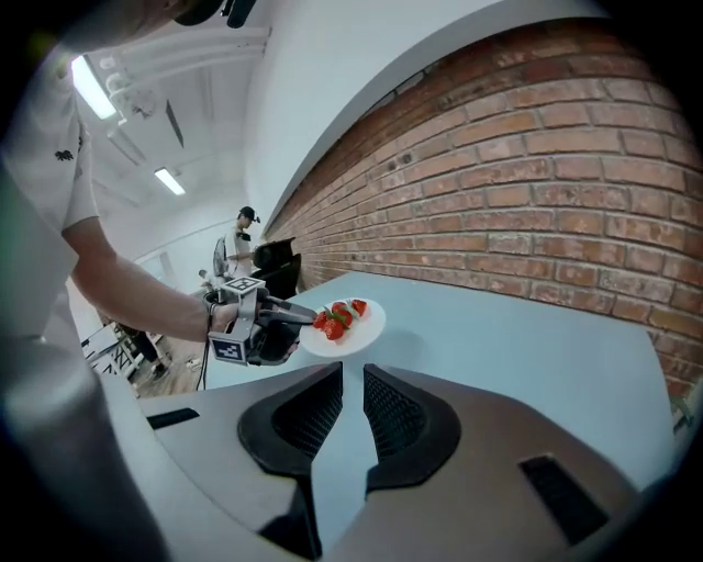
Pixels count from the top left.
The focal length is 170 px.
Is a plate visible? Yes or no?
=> Yes
